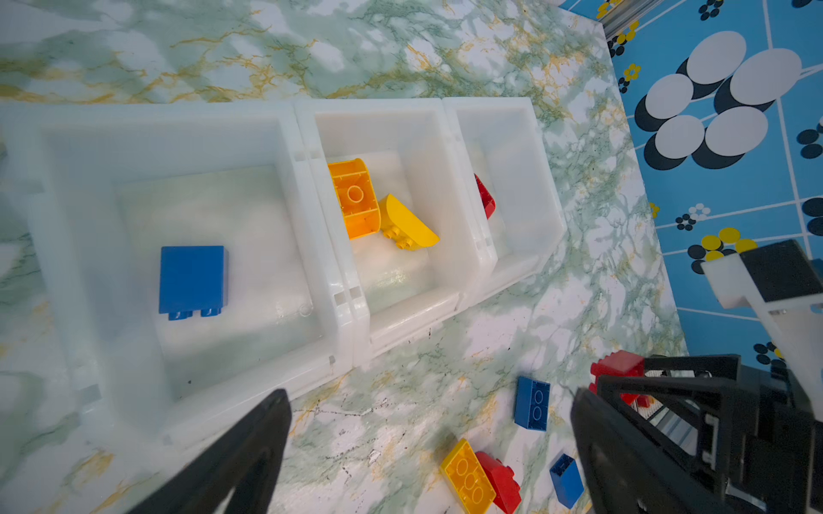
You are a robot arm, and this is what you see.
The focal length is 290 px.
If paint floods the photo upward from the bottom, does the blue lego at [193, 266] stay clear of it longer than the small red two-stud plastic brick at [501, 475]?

Yes.

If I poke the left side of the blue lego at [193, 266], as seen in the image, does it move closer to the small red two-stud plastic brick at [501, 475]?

Yes.

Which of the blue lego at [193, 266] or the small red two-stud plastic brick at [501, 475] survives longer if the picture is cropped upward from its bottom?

The blue lego.

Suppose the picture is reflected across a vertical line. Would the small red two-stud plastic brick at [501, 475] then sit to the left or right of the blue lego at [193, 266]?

Left.

